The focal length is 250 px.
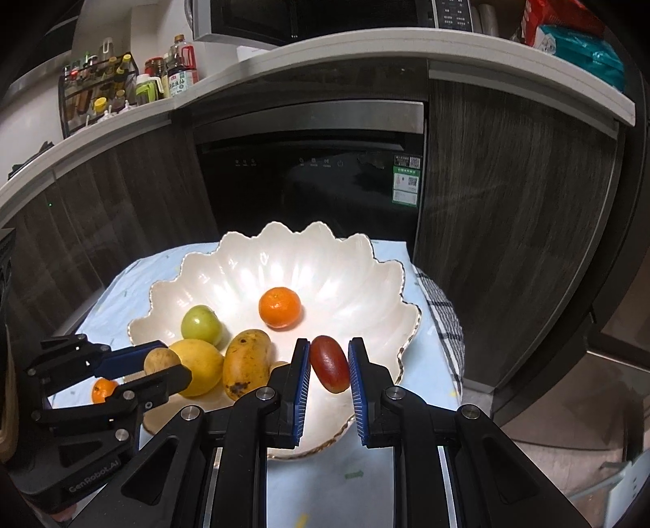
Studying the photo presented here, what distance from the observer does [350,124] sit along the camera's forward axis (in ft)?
1.147

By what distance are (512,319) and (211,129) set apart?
0.802 meters

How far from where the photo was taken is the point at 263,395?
0.254ft

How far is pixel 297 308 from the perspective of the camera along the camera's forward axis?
25.8 cm

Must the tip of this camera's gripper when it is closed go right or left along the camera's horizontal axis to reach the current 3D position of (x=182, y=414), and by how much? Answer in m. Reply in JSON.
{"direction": "left", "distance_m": 0.049}

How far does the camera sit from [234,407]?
7.0cm

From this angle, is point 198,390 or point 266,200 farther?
point 266,200

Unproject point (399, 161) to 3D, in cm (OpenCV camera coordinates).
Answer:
(11.1, -18.5, 35.3)

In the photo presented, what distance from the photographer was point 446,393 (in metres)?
0.191

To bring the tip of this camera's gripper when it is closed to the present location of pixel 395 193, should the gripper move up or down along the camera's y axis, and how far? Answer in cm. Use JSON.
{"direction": "up", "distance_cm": 17.9}

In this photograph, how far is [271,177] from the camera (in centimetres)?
50.1

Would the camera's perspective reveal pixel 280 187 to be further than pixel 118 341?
Yes

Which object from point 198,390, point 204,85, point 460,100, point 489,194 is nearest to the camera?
point 198,390

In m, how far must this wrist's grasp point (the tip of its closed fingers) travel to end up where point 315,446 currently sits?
0.060

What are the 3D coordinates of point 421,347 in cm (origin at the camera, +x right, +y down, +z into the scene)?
(9.2, 6.8, 23.1)

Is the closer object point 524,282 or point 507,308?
point 524,282

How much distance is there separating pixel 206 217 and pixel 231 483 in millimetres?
791

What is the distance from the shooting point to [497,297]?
1.308ft

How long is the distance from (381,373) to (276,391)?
0.041 metres

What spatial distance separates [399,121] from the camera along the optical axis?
1.015ft

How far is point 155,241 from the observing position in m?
0.577

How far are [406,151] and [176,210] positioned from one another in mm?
624

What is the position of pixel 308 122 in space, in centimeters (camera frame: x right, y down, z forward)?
(-3.5, -27.6, 38.0)

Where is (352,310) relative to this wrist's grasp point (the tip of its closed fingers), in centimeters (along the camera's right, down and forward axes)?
(2.4, -0.4, 13.6)

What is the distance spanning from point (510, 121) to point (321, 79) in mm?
298

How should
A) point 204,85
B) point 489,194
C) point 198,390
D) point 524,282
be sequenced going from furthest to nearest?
point 204,85
point 524,282
point 489,194
point 198,390

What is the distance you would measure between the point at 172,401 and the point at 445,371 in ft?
0.837
